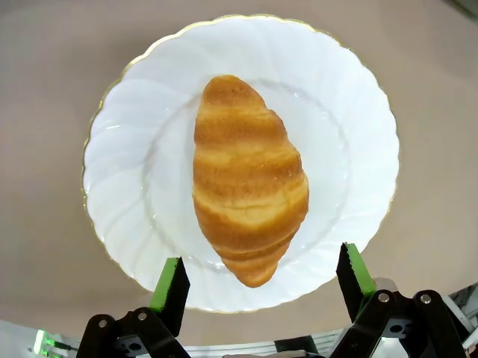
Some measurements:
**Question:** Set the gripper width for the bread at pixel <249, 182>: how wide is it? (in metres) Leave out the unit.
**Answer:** 0.07

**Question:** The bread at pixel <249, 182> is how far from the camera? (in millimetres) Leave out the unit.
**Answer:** 133

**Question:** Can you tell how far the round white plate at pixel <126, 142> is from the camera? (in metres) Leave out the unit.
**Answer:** 0.15

